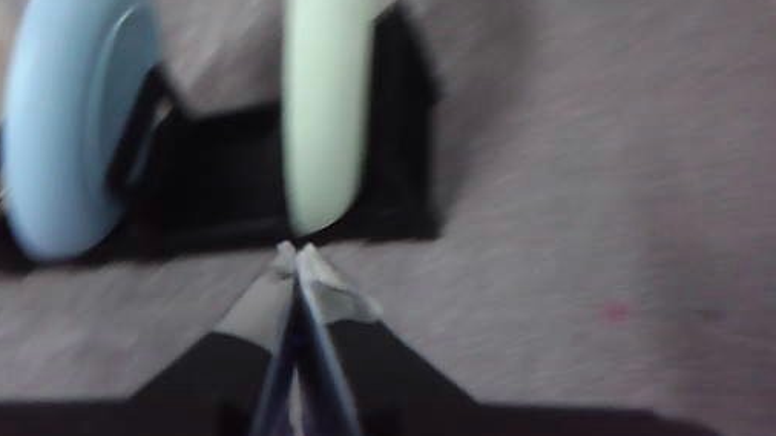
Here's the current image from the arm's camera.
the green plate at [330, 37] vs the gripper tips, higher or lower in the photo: higher
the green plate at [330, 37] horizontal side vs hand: right
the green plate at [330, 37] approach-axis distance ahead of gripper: 16 centimeters
